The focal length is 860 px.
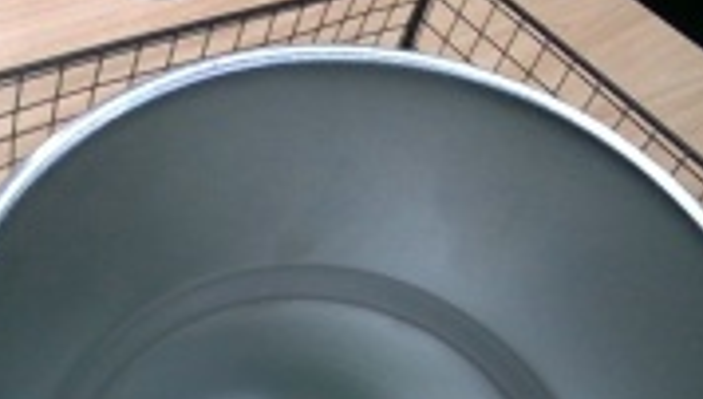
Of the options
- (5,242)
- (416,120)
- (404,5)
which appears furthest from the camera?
(404,5)

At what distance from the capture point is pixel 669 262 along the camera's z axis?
0.08 meters

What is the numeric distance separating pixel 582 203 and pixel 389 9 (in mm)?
365

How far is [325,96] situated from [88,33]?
0.32 meters

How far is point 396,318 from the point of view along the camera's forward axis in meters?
0.10

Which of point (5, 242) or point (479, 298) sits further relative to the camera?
point (479, 298)

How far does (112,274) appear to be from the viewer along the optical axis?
0.08 metres

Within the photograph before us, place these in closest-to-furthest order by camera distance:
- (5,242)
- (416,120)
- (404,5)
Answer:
(5,242)
(416,120)
(404,5)

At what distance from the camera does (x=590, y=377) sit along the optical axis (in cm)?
9.1

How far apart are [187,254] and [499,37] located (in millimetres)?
384

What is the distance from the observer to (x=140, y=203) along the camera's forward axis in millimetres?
83

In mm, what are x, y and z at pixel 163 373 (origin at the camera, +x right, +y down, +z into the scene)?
(-21, 20, 96)

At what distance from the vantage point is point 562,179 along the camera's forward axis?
0.09 m

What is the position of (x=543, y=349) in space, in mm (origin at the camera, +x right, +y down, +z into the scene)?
(21, 17, 95)

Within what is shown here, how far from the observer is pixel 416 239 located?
0.10 m

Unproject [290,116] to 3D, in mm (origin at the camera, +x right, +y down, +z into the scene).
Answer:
(-6, -8, 88)

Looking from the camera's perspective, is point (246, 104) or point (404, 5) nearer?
point (246, 104)

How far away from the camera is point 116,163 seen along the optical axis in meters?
0.08

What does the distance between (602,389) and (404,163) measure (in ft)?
0.10

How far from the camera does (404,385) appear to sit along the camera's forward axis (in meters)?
0.10
